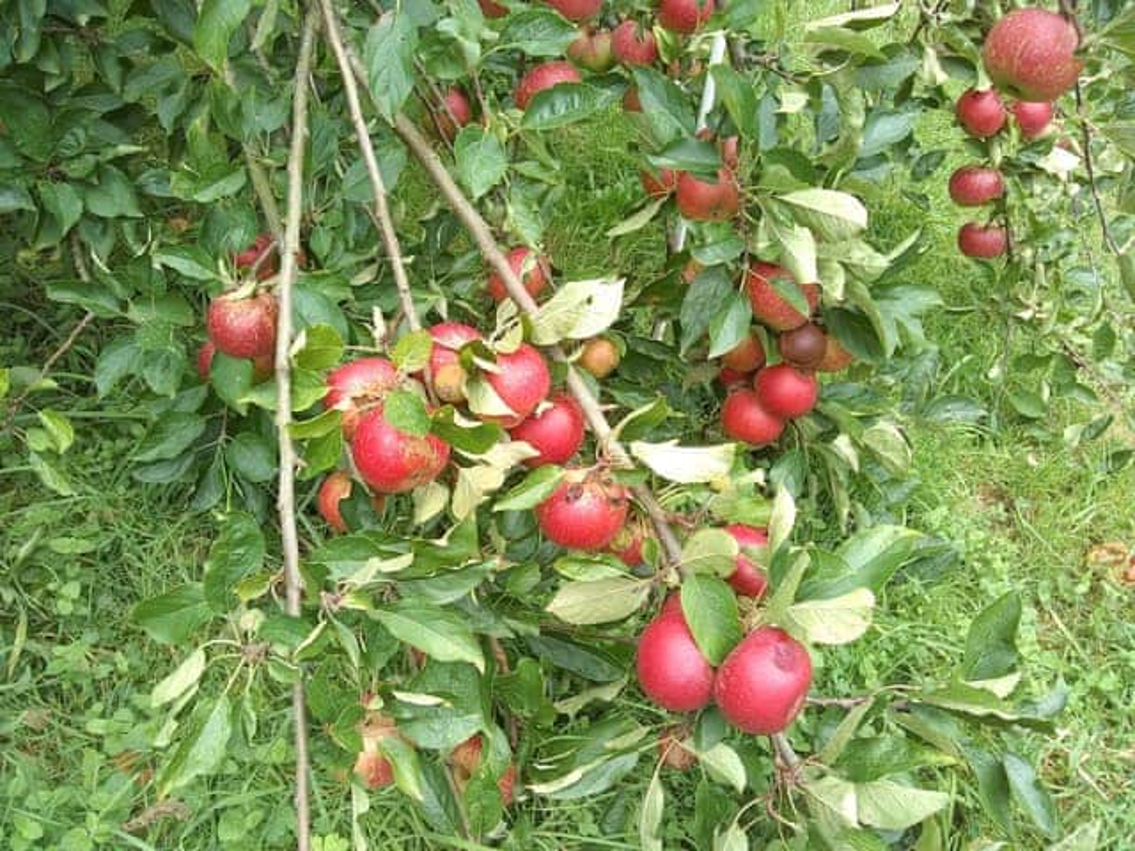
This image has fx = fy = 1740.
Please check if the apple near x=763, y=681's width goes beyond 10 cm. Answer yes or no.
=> no
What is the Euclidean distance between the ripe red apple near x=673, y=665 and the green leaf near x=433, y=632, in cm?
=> 17.7 cm
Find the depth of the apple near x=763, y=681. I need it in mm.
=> 1202 mm
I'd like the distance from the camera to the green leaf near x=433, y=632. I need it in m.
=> 1.206 m
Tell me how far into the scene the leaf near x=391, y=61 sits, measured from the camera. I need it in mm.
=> 1343 mm
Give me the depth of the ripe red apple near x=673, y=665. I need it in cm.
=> 125.2 cm
